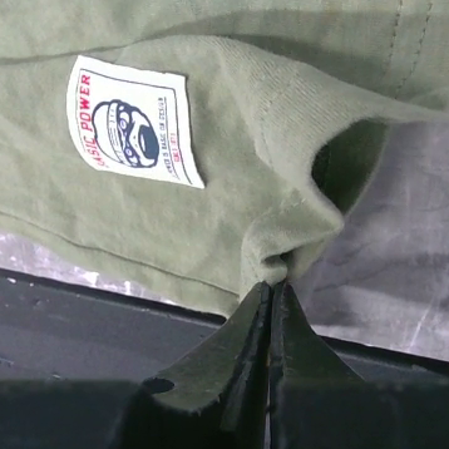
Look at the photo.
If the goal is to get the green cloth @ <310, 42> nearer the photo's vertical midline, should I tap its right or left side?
Right.

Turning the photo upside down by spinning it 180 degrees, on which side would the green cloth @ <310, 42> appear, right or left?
Left.

